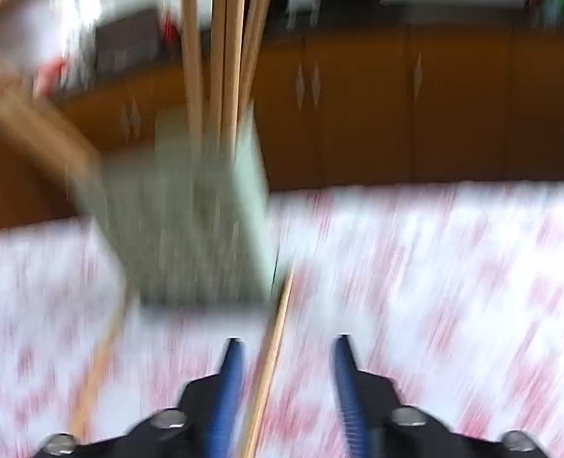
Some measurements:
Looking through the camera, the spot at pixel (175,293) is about 28.7 cm away.
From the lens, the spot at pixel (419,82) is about 122.7 cm away.
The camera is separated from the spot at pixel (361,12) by 132.4 cm.
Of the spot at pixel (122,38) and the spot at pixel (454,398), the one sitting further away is the spot at pixel (122,38).
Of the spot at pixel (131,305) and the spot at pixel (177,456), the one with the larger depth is the spot at pixel (131,305).
